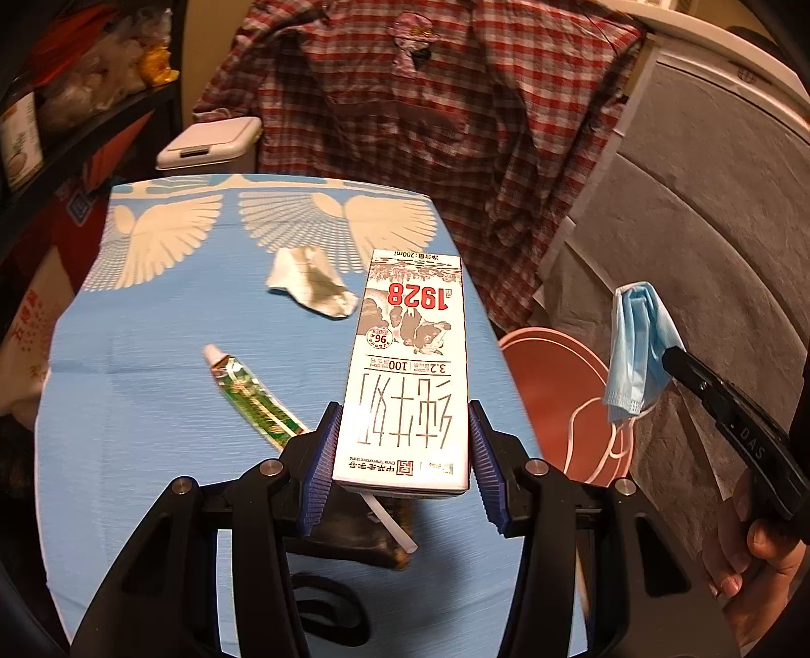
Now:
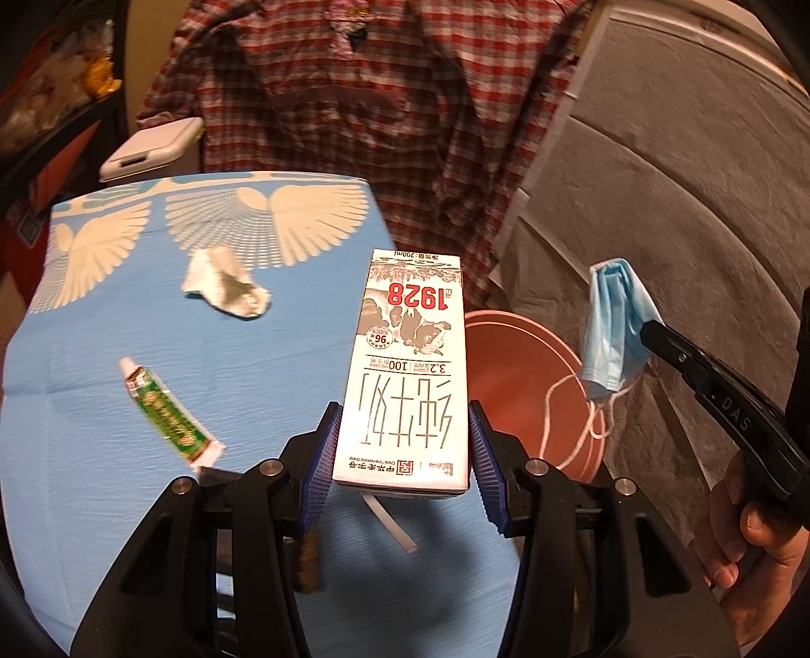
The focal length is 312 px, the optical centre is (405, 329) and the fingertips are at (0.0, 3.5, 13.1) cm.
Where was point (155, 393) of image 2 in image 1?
[244, 382]
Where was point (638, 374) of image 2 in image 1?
[662, 394]
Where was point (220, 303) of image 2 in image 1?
[308, 302]
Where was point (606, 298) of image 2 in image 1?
[631, 322]
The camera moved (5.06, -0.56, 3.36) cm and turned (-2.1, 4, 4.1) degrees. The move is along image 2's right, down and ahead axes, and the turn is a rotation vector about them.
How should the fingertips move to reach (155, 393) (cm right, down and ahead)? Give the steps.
Same point in image 1: (244, 382)
Lens distortion: too large to triangulate
Depth ≈ 17.6 cm
Right of the camera ≈ -18.9 cm
Down from the camera ≈ 4.8 cm
From the fingertips = (right, down, depth) − fingertips = (-18.9, 4.8, 17.6) − (0.0, 3.5, 13.1) = (-18.9, 1.3, 4.5) cm
Between the fingers? no
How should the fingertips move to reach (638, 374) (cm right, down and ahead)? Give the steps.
Same point in image 1: (662, 394)
Lens distortion: too large to triangulate
Depth ≈ 16.7 cm
Right of the camera ≈ 15.8 cm
Down from the camera ≈ 3.0 cm
From the fingertips = (right, down, depth) − fingertips = (15.8, 3.0, 16.7) − (0.0, 3.5, 13.1) = (15.8, -0.5, 3.6) cm
Between the fingers? no
